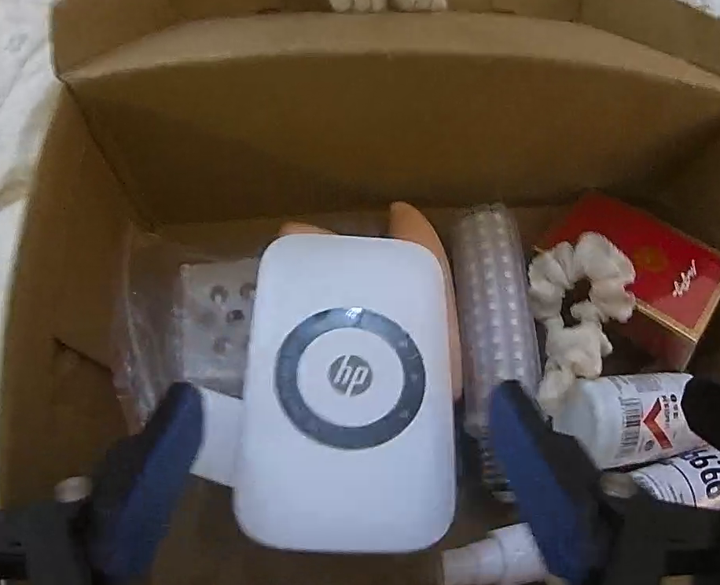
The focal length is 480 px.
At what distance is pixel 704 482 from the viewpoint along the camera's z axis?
138mm

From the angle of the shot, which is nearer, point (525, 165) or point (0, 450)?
point (0, 450)

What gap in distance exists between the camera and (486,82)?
0.150m

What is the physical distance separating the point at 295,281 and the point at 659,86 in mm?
158

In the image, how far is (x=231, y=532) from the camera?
17.2 cm

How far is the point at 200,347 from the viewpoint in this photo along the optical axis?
0.184 m

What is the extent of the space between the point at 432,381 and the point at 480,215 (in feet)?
0.281

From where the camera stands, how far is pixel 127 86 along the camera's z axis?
0.441 ft

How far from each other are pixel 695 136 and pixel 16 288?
0.884 ft

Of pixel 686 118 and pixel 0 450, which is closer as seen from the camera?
pixel 0 450

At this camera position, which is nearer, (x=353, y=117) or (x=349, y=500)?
(x=349, y=500)

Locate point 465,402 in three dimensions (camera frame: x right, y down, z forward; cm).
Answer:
(4.0, 4.2, 17.6)

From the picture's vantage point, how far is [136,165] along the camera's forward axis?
0.553ft

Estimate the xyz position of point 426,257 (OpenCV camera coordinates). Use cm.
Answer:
(2.1, -1.1, 15.5)

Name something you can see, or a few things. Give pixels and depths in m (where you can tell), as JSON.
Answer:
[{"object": "open cardboard box", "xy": [407, 108], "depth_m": 0.159}, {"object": "red box", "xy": [659, 281], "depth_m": 0.177}, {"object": "white scrunchie", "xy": [580, 312]}]

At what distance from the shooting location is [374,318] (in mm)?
143

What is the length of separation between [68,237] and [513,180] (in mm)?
179

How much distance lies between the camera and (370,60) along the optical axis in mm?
140
